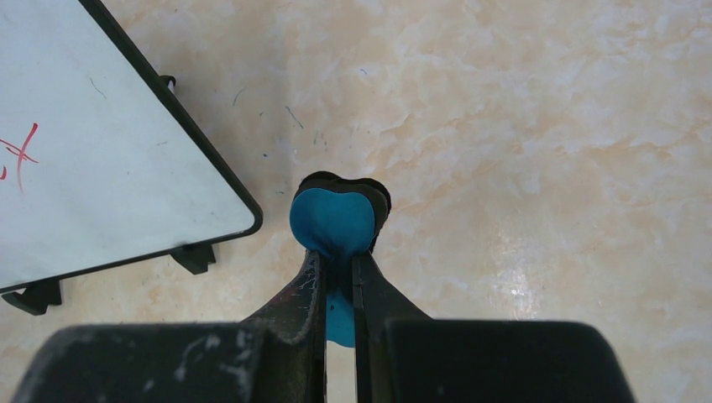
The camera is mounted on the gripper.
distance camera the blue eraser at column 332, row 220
13.3 cm
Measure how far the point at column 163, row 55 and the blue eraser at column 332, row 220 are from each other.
29.4 cm
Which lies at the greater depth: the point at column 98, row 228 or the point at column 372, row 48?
the point at column 372, row 48
